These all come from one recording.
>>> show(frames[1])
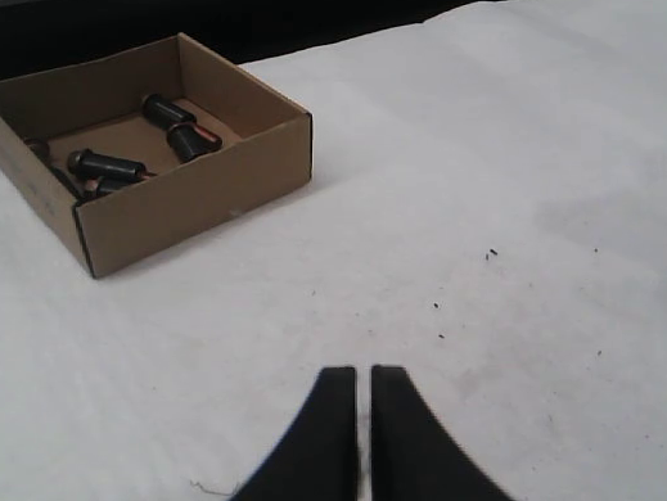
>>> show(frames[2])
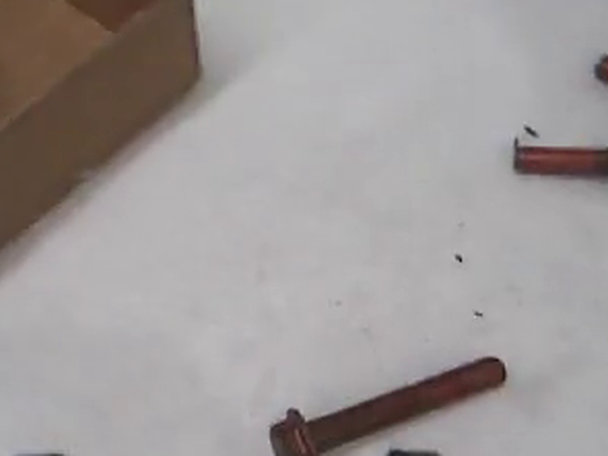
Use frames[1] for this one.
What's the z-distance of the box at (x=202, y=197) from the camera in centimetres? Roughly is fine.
Estimated at 35 centimetres.
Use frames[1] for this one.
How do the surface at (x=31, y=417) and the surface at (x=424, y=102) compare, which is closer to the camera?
It's the surface at (x=31, y=417).
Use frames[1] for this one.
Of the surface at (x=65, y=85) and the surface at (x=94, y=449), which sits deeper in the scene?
The surface at (x=65, y=85) is the farther one.
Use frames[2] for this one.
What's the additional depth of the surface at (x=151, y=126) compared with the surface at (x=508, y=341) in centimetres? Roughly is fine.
Just about 5 centimetres.
